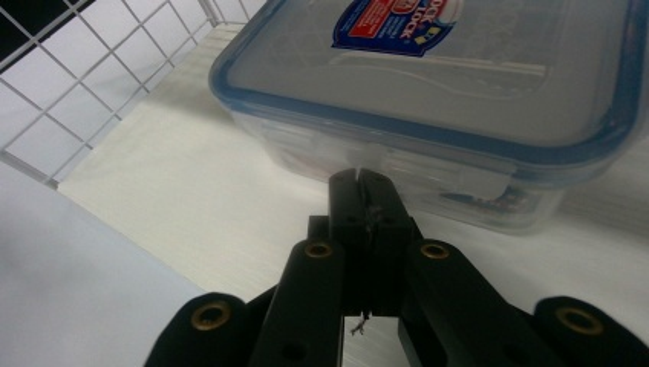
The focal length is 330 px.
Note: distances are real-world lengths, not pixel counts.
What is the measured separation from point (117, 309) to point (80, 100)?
0.193 m

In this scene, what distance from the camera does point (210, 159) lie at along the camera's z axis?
0.547ft

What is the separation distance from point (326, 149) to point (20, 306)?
0.182 m

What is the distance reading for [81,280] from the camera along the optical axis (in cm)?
16.5

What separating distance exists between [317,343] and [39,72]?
0.395 m

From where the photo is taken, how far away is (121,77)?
0.266 metres

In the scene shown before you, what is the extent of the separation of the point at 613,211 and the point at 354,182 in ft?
0.280

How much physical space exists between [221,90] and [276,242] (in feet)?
0.198

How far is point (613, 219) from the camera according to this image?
0.104 meters

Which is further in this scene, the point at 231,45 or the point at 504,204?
the point at 231,45

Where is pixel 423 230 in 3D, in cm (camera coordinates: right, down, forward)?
(3.3, 1.5, 10.9)

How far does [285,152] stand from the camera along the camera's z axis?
0.134 meters

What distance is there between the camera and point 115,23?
328mm

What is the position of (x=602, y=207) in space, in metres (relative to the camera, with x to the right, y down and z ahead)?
(0.091, 0.007, 0.107)

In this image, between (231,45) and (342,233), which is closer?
(342,233)

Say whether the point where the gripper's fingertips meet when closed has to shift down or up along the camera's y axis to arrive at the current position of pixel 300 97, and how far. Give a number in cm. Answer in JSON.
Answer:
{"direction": "up", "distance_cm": 3.5}

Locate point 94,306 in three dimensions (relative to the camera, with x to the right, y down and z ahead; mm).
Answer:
(-108, 58, 155)

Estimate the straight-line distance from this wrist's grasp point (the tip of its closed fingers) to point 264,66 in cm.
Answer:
5.7

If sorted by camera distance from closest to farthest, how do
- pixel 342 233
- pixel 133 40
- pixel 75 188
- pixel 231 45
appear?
pixel 342 233, pixel 231 45, pixel 75 188, pixel 133 40

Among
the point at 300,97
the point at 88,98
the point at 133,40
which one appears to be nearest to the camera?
the point at 300,97

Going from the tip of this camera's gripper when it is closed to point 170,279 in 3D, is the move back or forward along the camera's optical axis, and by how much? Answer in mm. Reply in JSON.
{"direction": "forward", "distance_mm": 41}

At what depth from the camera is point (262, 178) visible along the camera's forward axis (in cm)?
15.1

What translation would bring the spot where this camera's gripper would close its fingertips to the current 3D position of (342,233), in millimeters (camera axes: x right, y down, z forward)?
(-5, 3, -33)

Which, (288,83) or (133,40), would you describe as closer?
(288,83)

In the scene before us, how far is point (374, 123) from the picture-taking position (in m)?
0.086

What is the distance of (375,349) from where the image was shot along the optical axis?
0.323ft

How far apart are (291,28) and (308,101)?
0.135 feet
